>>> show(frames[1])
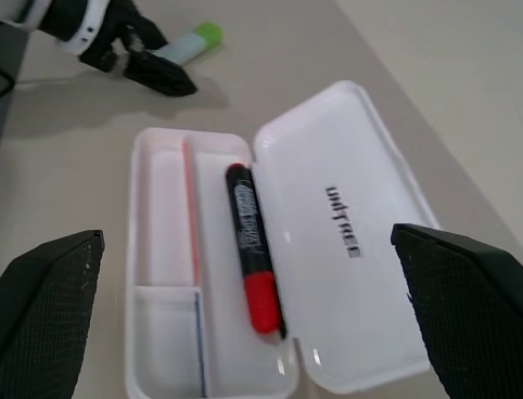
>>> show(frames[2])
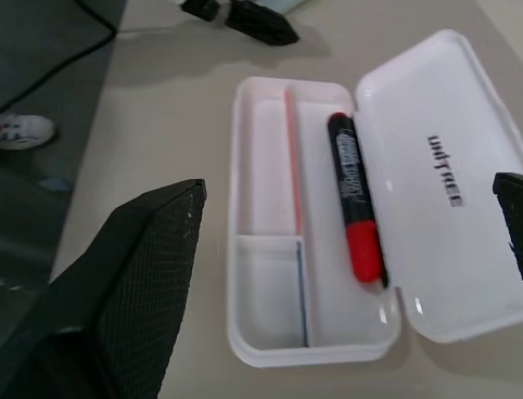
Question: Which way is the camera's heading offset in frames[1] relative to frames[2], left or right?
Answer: right

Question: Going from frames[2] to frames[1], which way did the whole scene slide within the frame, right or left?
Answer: left

